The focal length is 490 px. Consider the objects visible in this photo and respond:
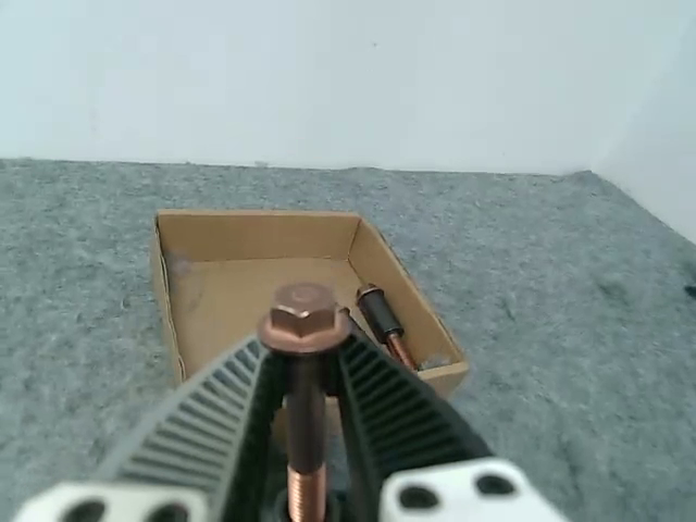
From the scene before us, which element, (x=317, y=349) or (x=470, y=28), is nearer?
(x=317, y=349)

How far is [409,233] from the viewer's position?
0.46m

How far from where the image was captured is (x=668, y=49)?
0.65m

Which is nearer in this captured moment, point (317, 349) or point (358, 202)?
point (317, 349)

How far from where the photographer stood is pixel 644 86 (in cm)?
67.8

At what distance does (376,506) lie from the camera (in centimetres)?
7.5

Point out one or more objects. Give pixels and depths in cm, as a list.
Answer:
- bolt (301, 318): 10.7 cm

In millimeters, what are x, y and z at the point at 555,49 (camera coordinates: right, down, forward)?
(238, -242, 561)

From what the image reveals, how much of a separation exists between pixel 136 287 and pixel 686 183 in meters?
0.66

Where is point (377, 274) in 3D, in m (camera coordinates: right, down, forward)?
(0.023, 0.009, 0.360)

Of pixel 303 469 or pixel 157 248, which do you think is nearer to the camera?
pixel 303 469

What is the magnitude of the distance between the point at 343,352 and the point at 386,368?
1.1cm

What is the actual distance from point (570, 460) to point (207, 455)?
280 mm

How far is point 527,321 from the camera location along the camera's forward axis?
39.7cm

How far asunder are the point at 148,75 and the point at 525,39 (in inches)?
15.38

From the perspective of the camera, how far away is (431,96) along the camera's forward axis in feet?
1.73

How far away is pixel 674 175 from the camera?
25.32 inches

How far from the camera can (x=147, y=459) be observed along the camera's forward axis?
8.1cm
